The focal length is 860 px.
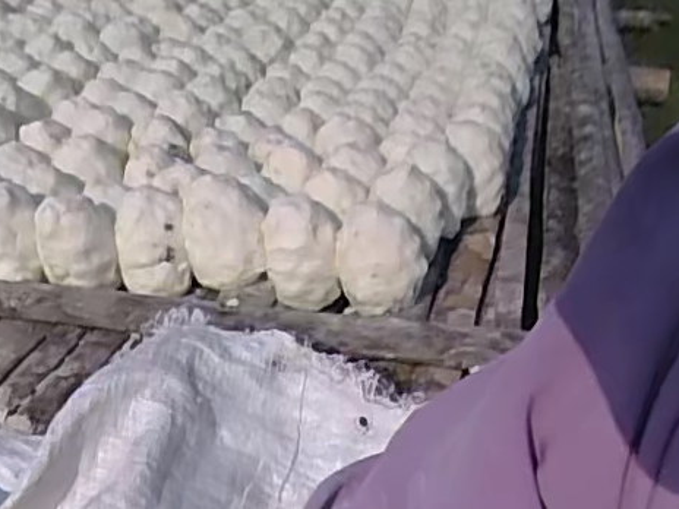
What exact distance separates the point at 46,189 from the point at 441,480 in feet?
2.275

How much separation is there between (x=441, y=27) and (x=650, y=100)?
389 millimetres

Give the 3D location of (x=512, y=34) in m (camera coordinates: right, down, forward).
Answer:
(0.269, -0.342, 1.343)

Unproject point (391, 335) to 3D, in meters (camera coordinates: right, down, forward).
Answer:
(0.045, 0.070, 0.746)

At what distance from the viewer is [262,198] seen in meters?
0.878

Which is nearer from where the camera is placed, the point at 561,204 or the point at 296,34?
the point at 561,204

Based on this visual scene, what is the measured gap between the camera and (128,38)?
1265 millimetres

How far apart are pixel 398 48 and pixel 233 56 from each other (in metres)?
0.265

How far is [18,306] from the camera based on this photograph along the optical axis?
31.86 inches

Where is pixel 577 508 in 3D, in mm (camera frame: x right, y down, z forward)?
(67, 72, 245)

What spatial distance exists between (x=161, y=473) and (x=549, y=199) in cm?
68.3

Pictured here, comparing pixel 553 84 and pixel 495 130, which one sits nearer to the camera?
pixel 495 130

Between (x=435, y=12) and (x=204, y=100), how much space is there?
55.4cm

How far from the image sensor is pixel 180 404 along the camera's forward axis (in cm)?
60.9

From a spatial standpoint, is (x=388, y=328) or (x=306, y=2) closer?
(x=388, y=328)

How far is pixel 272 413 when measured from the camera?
65.9 cm

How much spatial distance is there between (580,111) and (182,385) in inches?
33.74

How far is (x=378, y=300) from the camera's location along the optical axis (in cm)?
81.2

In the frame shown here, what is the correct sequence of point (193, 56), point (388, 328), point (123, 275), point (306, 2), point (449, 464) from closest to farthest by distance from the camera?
point (449, 464) → point (388, 328) → point (123, 275) → point (193, 56) → point (306, 2)

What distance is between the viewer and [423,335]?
73.9cm

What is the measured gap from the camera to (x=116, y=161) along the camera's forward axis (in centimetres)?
97.9

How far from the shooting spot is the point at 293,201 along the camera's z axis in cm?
83.5

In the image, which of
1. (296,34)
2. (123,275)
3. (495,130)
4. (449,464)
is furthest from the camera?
(296,34)
